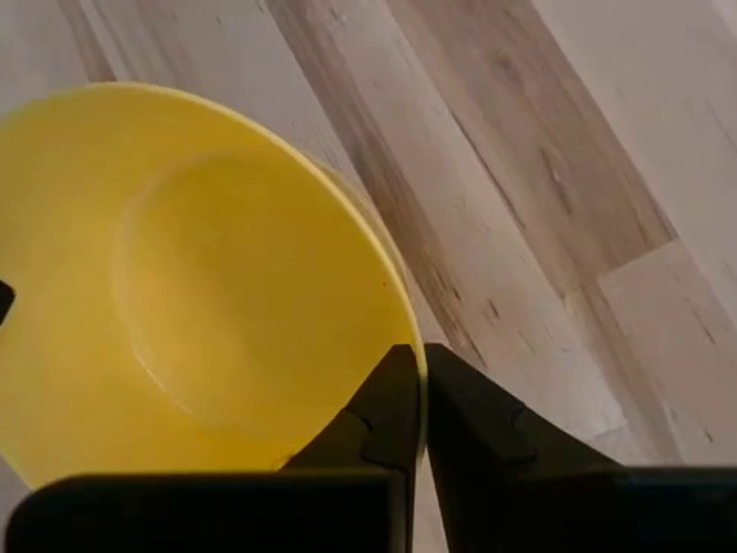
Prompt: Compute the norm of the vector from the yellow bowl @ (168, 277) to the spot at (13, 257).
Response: Straight line: 3.7 cm.

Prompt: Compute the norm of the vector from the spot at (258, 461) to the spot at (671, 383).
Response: Straight line: 13.8 cm.

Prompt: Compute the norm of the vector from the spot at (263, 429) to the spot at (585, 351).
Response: Straight line: 11.5 cm.

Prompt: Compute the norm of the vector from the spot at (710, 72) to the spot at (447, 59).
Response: Straight line: 8.9 cm.

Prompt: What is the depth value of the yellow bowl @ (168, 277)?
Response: Roughly 14.1 cm from the viewpoint.

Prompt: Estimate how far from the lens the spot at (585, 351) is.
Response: 17.6 cm.

